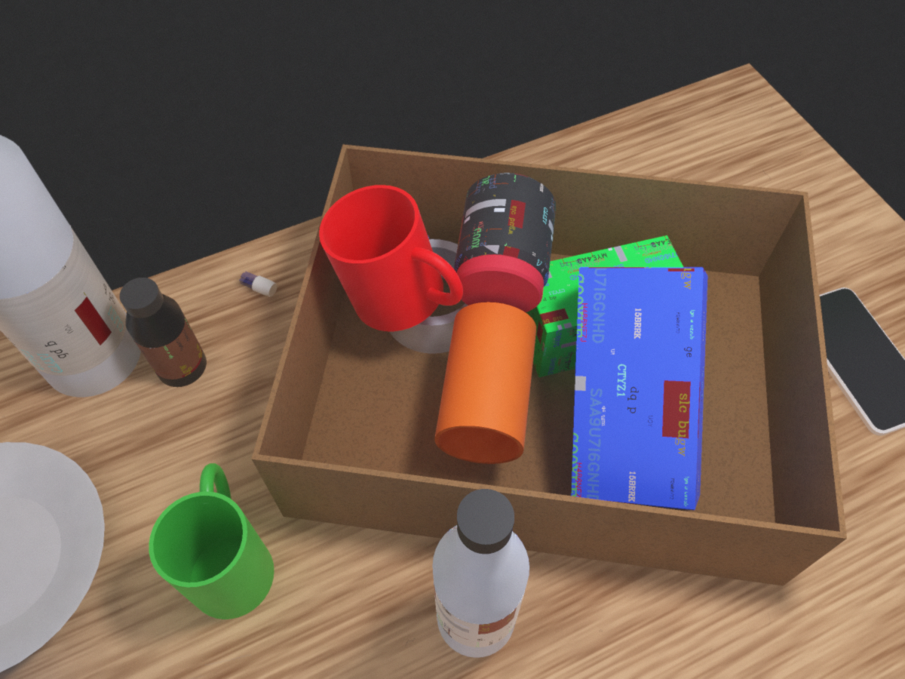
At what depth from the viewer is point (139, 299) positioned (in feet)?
2.070

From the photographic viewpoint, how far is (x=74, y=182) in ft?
6.423

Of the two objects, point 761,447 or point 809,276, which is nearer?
point 809,276

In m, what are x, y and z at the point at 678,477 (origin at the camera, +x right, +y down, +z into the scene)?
(0.163, 0.100, 0.583)

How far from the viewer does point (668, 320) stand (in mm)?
587

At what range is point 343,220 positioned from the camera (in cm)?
65.0

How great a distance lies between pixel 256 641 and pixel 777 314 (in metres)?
0.510

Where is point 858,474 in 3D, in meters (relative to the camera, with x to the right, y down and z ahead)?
(0.340, 0.113, 0.676)

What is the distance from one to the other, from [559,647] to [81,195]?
5.729ft

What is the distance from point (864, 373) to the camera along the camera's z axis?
0.717 metres

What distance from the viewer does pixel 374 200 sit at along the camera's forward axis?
0.649 metres

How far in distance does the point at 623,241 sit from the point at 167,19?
1968 mm

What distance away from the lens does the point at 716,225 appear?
0.726 m

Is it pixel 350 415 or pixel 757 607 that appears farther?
pixel 350 415

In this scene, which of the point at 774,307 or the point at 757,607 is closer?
the point at 757,607

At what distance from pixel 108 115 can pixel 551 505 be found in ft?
6.317

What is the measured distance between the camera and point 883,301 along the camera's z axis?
0.766 m
